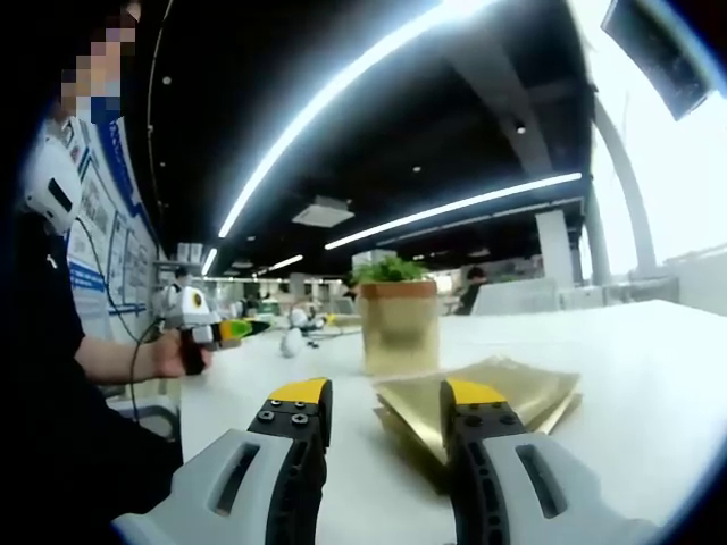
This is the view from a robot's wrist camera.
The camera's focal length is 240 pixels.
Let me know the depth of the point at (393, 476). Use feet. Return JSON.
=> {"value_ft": 0.4}
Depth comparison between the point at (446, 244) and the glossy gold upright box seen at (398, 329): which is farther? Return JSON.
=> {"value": "point at (446, 244)"}
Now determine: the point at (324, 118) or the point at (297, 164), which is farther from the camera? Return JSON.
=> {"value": "point at (297, 164)"}
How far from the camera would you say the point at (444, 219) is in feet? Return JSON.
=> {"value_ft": 16.3}
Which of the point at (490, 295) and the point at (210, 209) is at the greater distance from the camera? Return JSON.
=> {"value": "point at (210, 209)"}
